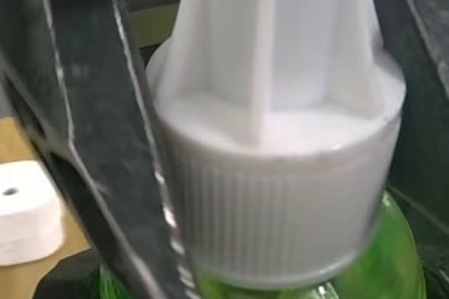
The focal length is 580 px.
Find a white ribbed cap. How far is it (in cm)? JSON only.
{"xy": [278, 90], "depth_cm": 5.3}
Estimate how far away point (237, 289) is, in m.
0.06
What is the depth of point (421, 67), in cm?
6.2
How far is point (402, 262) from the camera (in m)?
0.07
